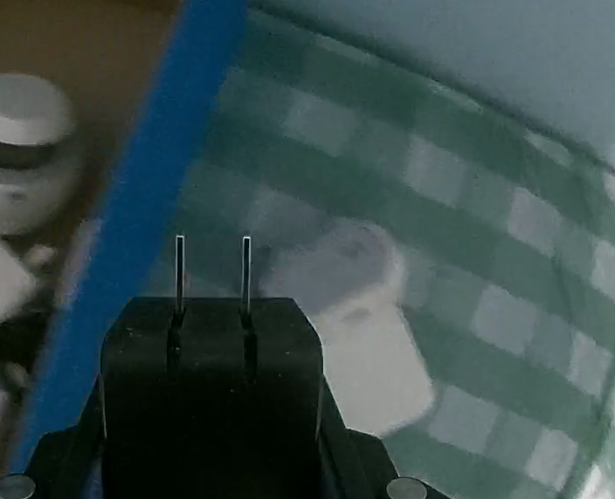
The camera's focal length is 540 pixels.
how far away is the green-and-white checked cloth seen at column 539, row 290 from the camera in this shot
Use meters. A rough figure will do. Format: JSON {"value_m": 0.29}
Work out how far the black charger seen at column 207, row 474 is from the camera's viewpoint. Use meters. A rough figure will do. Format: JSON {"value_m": 0.09}
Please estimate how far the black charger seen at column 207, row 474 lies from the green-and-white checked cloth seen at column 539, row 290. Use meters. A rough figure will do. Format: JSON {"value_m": 0.25}
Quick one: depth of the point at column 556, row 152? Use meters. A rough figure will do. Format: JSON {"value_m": 0.30}
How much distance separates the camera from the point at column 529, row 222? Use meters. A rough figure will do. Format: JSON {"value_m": 0.30}
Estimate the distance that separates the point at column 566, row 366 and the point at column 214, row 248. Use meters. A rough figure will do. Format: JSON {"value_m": 0.22}
